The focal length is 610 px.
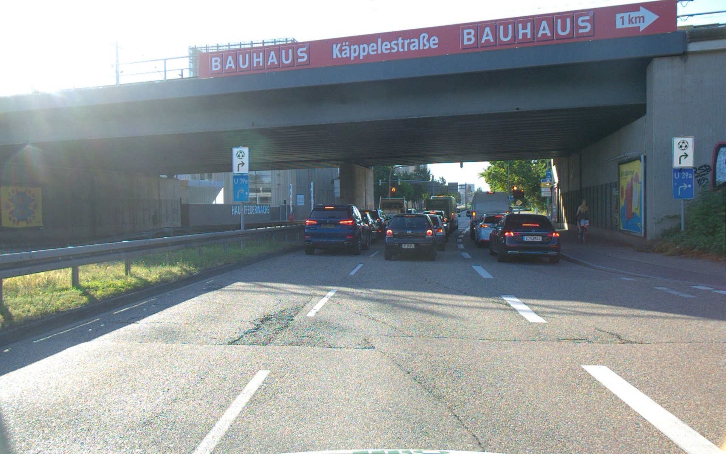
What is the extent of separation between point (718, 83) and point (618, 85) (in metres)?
3.44

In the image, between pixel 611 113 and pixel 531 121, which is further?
pixel 531 121

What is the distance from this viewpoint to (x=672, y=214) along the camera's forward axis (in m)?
20.1

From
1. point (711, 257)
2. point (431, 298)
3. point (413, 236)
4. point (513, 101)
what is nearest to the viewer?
point (431, 298)

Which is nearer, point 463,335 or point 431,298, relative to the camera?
point 463,335

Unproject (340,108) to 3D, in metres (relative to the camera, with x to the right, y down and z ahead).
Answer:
(-1.20, -4.62, 25.76)

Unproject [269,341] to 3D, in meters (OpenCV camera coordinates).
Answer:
(-1.18, 1.33, 7.19)

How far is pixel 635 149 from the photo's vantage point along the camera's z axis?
898 inches

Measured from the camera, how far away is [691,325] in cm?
820

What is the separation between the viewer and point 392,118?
2477 cm

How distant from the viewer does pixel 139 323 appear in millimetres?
8310

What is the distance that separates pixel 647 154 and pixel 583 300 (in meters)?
12.6

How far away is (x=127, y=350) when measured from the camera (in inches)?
260

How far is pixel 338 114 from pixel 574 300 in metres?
16.9

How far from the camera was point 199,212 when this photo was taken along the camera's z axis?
64.7 meters

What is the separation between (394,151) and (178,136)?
49.1ft

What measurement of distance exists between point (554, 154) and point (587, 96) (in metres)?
23.0

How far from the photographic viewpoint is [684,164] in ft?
62.0

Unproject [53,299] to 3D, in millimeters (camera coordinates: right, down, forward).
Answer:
(-4563, 1053, 8837)

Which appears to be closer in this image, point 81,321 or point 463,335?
point 463,335

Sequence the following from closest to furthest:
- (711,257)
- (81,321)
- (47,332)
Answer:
(47,332) → (81,321) → (711,257)

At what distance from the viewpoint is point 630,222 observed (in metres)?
23.2

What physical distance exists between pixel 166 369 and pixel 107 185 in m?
46.0
